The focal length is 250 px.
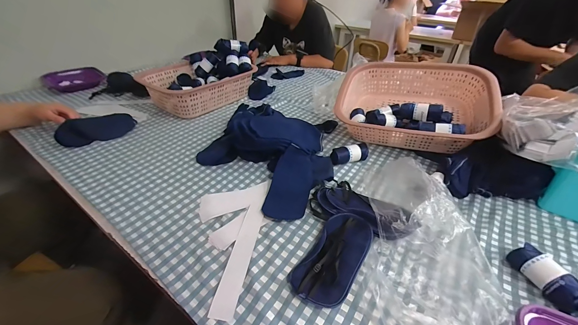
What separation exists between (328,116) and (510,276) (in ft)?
2.038

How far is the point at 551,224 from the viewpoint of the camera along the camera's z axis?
51.2 cm

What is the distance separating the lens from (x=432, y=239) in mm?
432

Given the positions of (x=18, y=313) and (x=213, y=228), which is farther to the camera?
(x=18, y=313)

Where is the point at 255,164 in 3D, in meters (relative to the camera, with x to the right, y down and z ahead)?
(-0.084, 0.005, 0.636)

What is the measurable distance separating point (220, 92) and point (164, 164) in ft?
1.104

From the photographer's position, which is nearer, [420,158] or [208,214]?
[208,214]

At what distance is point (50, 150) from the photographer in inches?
24.86

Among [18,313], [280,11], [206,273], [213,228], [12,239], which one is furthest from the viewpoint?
[280,11]

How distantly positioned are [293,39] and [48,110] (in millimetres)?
1198

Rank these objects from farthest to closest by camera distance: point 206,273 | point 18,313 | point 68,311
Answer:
point 68,311
point 18,313
point 206,273

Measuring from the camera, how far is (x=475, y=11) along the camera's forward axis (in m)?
2.120

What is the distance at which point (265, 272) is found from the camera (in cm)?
40.3

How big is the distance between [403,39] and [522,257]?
2.347 meters

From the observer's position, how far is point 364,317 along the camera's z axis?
1.169 ft

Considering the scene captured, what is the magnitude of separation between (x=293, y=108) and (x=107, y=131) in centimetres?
57.3

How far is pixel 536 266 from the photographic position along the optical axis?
1.293 feet

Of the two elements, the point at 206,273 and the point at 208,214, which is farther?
the point at 208,214

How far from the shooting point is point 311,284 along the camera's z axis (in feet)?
1.244

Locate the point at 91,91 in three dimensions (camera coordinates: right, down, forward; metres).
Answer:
(-0.704, -0.254, 0.910)

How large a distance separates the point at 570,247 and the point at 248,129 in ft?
2.171

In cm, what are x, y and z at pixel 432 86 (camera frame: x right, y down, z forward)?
(43.4, -22.8, 77.0)

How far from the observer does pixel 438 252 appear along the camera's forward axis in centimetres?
42.6
